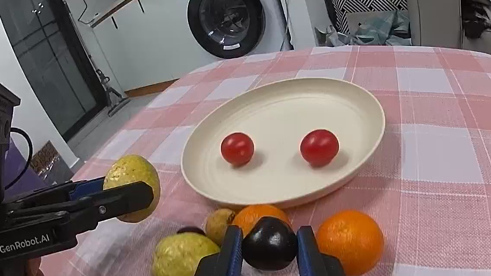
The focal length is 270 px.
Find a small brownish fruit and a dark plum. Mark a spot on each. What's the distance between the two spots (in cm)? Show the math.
Small brownish fruit: at (219, 222), depth ≈ 18.0 cm
Dark plum: at (270, 249), depth ≈ 11.3 cm
Gap across the image ≈ 3.5 cm
Depth gap = 18.0 − 11.3 = 6.7 cm
Total distance = √(gap across the image² + depth gap²) = √(3.5² + 6.7²) = 7.6 cm
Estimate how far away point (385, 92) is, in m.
0.290
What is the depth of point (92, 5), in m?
1.660
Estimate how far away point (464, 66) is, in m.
0.293
